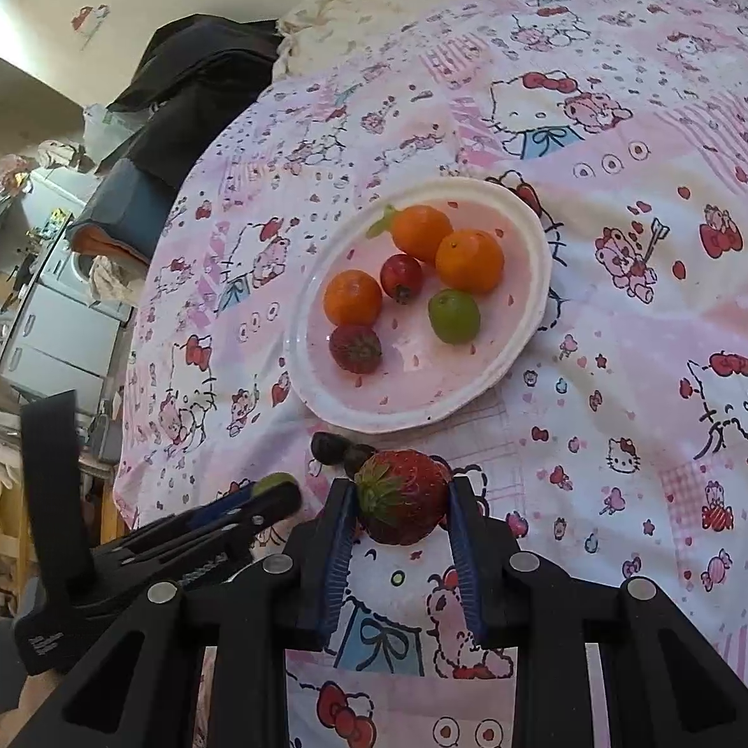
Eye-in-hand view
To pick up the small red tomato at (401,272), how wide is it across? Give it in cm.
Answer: About 3.4 cm, judging by the image.
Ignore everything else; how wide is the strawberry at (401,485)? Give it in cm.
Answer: My estimate is 2.6 cm.
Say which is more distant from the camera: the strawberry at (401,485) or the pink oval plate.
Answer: The pink oval plate is deeper.
